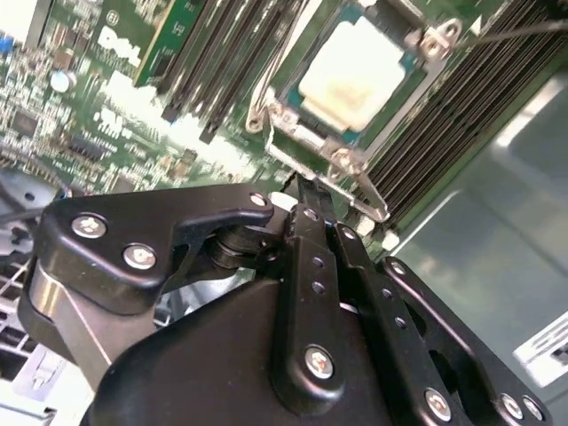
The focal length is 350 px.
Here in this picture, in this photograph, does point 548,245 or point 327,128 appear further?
point 327,128

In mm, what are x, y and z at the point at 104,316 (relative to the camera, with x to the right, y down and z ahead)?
(-34, 20, 66)

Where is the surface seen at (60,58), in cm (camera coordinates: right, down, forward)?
(-10.8, -7.5, 17.0)

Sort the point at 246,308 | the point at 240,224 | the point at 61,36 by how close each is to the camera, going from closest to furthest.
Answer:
1. the point at 246,308
2. the point at 240,224
3. the point at 61,36

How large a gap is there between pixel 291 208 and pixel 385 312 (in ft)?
0.188

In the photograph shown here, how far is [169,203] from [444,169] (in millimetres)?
173

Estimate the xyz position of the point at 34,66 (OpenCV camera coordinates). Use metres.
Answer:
(-0.122, -0.072, 0.171)

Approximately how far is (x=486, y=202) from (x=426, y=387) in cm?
15.0

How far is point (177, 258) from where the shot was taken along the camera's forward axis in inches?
3.72

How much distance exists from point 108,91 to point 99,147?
0.032 metres

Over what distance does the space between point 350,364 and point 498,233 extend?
0.136 metres

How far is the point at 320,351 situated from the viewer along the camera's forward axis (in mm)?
65

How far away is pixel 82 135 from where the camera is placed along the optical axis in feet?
0.622

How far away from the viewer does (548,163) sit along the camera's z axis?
0.554 feet

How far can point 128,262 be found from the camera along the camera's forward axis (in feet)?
0.220

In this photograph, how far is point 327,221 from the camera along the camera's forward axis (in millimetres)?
132

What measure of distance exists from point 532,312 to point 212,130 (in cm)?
17.1

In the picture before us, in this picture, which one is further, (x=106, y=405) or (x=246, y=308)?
(x=246, y=308)

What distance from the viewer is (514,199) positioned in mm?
174

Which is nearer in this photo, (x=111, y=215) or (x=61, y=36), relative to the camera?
(x=111, y=215)

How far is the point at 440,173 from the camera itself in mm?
210

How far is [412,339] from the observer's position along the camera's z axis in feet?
0.263

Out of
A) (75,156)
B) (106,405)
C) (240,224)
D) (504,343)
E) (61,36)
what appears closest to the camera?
(106,405)
